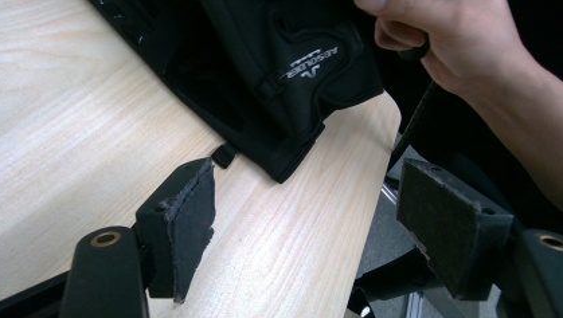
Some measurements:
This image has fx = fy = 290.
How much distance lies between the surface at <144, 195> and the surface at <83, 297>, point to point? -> The distance from the surface at <144, 195> to the surface at <83, 297> is 123 mm.
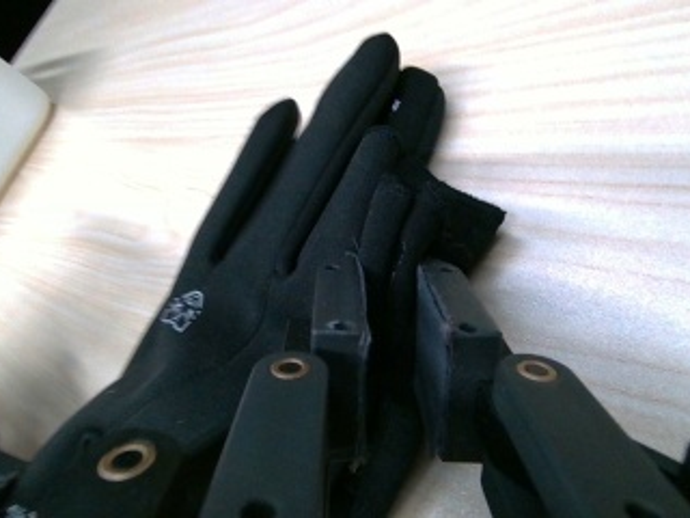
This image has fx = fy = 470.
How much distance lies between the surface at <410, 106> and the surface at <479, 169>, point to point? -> The distance from the surface at <410, 106> to the surface at <479, 169> is 27 mm.
